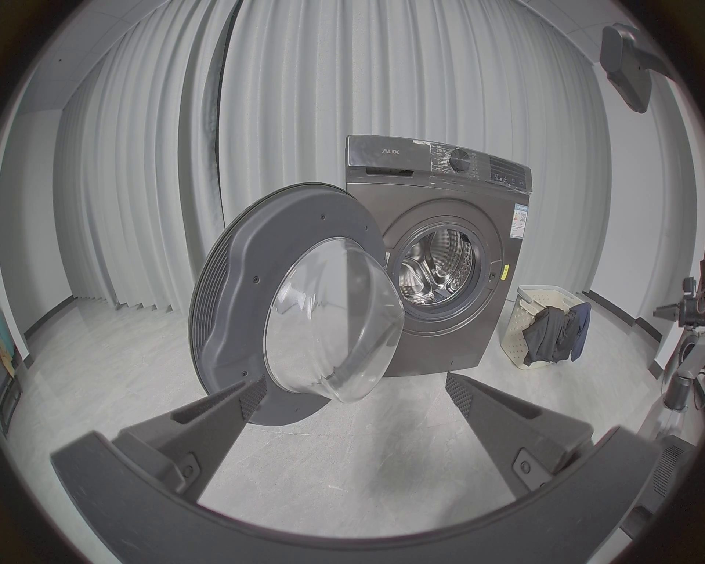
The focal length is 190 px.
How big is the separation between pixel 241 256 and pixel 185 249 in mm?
1043

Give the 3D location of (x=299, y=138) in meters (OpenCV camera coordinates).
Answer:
(-0.258, -0.713, 0.798)

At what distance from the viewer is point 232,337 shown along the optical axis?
0.192m

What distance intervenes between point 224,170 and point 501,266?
131.6cm

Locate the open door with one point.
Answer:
[293, 309]

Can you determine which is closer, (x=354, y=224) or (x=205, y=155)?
(x=354, y=224)

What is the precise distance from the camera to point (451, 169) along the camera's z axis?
41.7 centimetres

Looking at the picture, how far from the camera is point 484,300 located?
58.9 centimetres

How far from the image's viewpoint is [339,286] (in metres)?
0.265

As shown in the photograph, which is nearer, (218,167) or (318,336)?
(318,336)

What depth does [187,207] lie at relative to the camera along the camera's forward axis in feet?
2.625

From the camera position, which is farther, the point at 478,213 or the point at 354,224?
the point at 478,213

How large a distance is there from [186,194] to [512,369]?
6.223ft

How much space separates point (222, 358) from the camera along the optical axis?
0.613 ft

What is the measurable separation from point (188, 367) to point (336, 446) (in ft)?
2.571

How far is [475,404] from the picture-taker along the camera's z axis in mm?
69

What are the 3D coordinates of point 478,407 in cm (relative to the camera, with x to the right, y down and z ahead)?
(5.7, 5.6, 6.6)

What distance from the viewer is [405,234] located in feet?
1.667
